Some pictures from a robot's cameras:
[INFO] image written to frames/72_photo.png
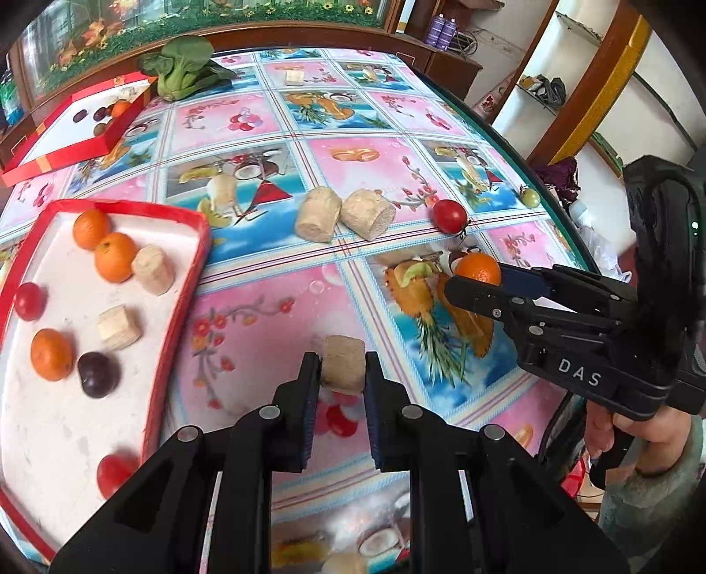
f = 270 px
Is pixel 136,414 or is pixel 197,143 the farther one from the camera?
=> pixel 197,143
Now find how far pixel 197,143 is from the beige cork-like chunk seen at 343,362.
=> about 26.7 cm
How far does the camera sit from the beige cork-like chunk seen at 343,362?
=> about 10.9 cm
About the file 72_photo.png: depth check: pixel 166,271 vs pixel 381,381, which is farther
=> pixel 166,271
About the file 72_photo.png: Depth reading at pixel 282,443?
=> about 7.0 cm
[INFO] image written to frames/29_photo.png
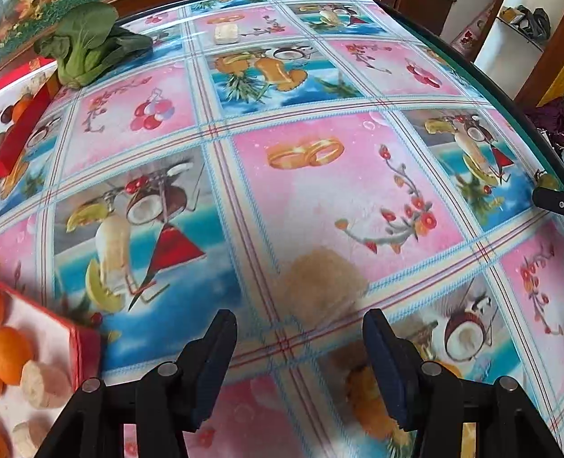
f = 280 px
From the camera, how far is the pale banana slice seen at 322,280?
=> about 13.8 cm
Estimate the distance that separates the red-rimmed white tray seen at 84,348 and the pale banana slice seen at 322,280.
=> about 12.3 cm
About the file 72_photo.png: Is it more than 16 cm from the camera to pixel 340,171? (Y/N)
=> Y
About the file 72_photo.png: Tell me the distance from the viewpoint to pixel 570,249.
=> about 27.8 cm
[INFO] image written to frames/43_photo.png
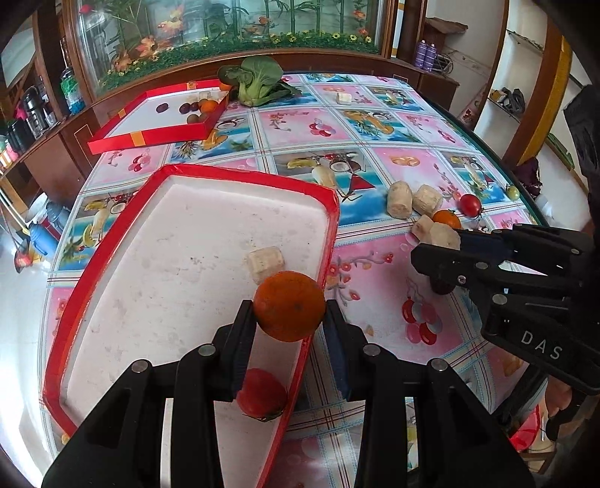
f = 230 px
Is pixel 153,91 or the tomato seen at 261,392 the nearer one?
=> the tomato seen at 261,392
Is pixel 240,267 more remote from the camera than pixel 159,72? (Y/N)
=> N
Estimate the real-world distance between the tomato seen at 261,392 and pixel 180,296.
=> about 10.4 cm
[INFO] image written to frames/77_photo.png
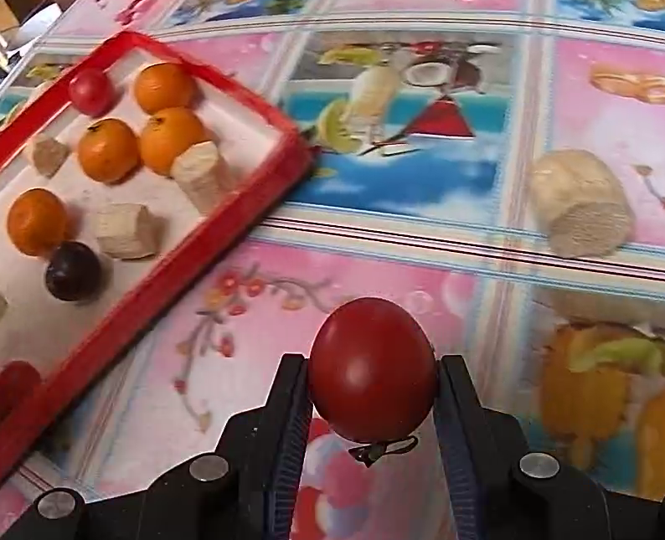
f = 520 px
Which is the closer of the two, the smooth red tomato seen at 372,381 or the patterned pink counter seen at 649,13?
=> the smooth red tomato
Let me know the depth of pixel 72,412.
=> about 20.3 cm
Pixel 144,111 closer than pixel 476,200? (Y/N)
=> N
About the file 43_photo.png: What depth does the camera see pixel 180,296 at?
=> about 17.4 cm
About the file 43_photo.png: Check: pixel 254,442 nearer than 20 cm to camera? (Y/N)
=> Y
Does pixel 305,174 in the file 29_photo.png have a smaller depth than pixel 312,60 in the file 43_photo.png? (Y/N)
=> Y
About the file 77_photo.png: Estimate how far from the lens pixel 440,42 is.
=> about 25.8 cm
